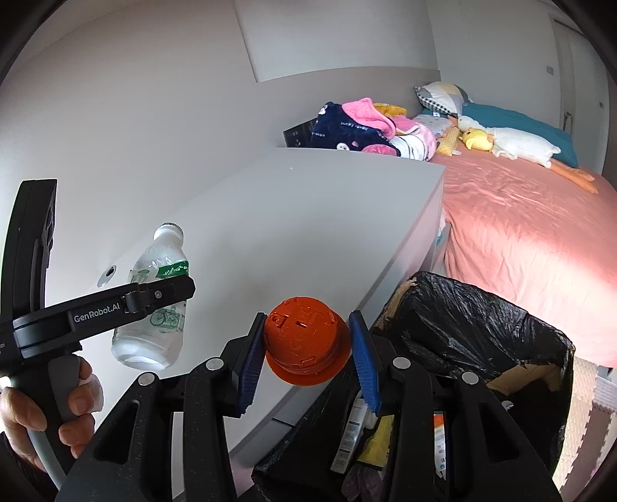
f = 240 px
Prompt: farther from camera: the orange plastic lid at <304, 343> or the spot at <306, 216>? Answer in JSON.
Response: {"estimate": "spot at <306, 216>"}

